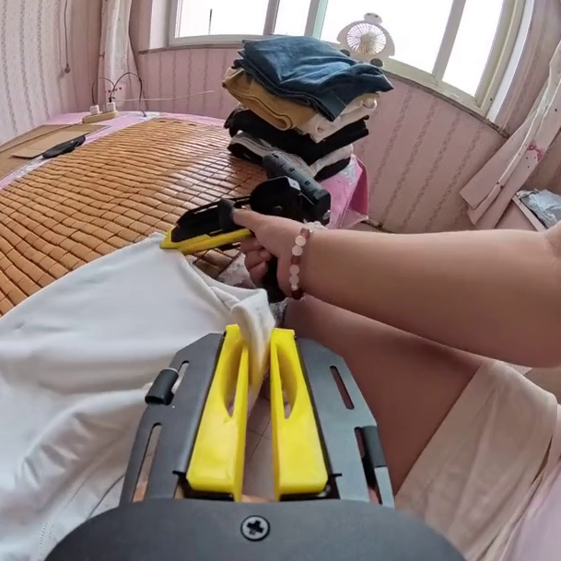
Distance between the point at x=81, y=129 and the point at x=222, y=138 please
Use m. Number only.
0.796
Of the point at x=222, y=138 and the point at x=118, y=159, which has the smaller depth?
point at x=118, y=159
Would you say the point at x=100, y=126 or the point at x=191, y=219 is farther from the camera?
point at x=100, y=126
Looking at this photo, what's the depth of the point at x=202, y=218? Use m. Number only.
0.324
Which one is more distant from the lens: the point at x=81, y=129 or the point at x=309, y=117?
point at x=81, y=129
Now find how far the point at x=202, y=218 is from the point at x=118, y=159. Use m. Number only.
0.555
Give the 3D distance separating the point at x=191, y=219 and the point at x=100, y=126. Use m. Number only.
1.140
